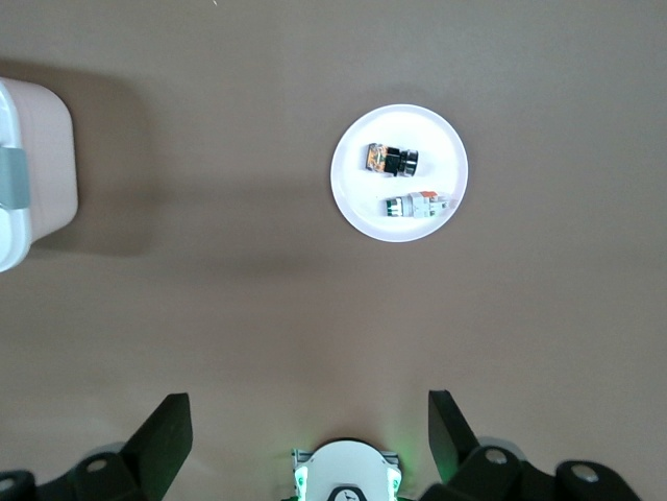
distance from camera to the switch near (389, 160)?
0.522 m
is the point at (89, 108) closer than 0.41 m to the camera
True or false?
false
Work out how far the switch near (389, 160) is from the point at (373, 312).
0.235 m
From where this photo was taken, how far away is the point at (613, 404)?
0.660 m
Estimate how far from the lens the point at (373, 312) is.
0.623 m
Estimate how far from the lens the point at (468, 147) is.
0.545 m
